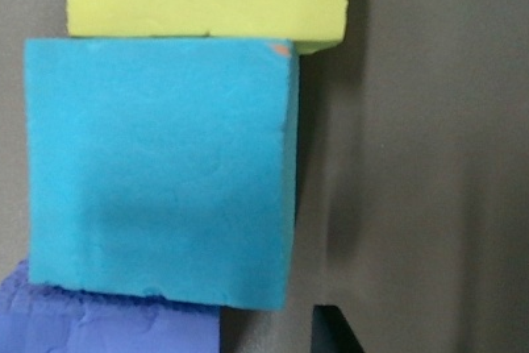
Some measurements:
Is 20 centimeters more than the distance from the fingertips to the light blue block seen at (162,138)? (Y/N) Y
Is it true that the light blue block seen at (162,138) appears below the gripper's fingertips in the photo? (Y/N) N
